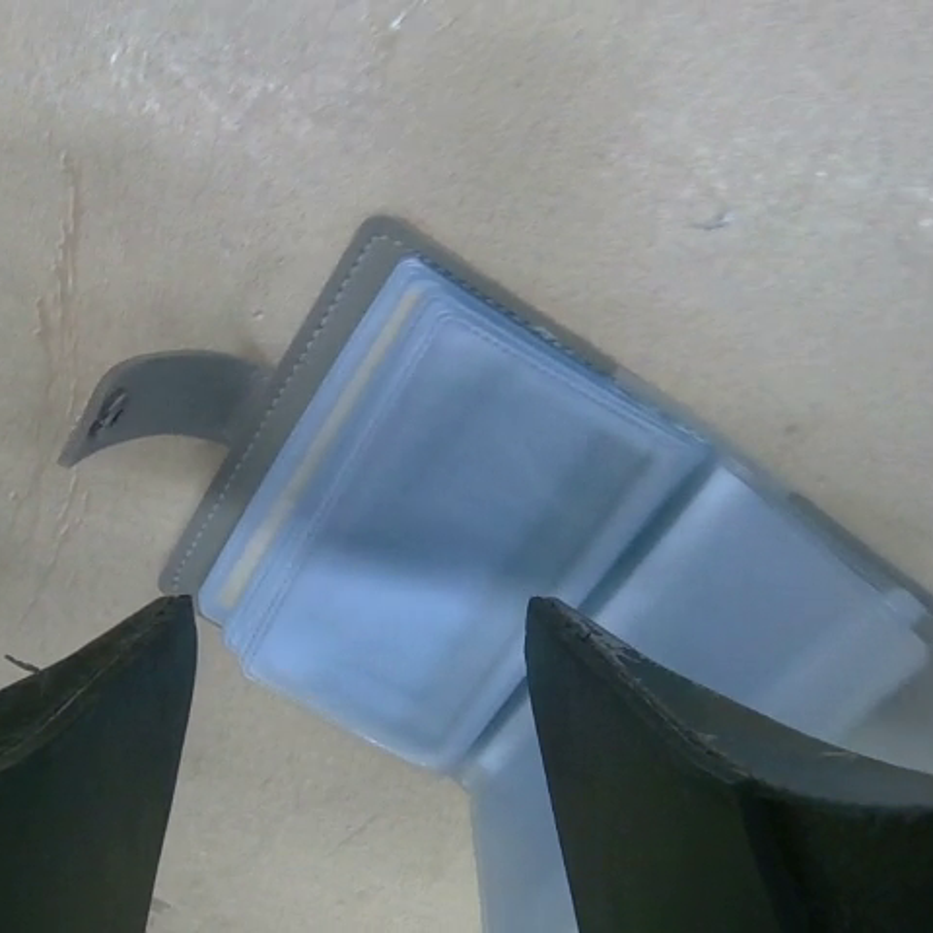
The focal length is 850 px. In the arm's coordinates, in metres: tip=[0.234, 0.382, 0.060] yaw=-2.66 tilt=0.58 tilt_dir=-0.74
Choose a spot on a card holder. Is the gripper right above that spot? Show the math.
Card holder: at (543, 545)
Where the gripper would land: (394, 562)
Error right in the image ≈ 0.031 m
Error up in the image ≈ 0.005 m
Image right, in the arm's axes = (cos(yaw), sin(yaw)) = (cos(-2.66), sin(-2.66)) = (-0.886, -0.463)
Image up, in the arm's axes = (-sin(yaw), cos(yaw)) = (0.463, -0.886)
Move = error right × image right + error up × image up = 0.031 × (-0.886, -0.463) + 0.005 × (0.463, -0.886) = (-0.025, -0.019) m
New position = tip + move = (0.234, 0.382) + (-0.025, -0.019) = (0.209, 0.363) m
Distance to move = √((-0.025)² + (-0.019)²) = 0.031 m
Lined up (within 0.02 m)? 0.031 ≥ 0.02, so no
